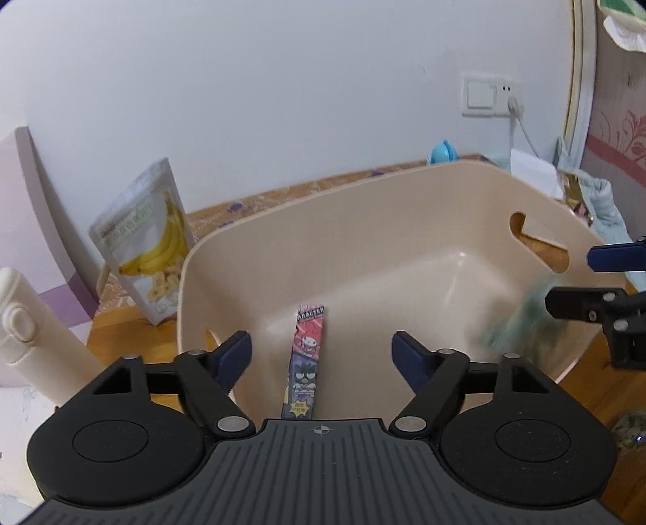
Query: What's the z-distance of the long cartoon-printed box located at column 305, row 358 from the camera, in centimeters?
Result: 23.6
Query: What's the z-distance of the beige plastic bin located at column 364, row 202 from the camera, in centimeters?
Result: 25.9
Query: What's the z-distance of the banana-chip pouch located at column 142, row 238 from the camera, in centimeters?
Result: 26.5
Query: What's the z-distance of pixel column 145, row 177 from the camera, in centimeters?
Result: 26.0
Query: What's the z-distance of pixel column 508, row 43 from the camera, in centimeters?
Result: 39.4
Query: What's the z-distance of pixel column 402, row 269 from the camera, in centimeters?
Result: 31.8
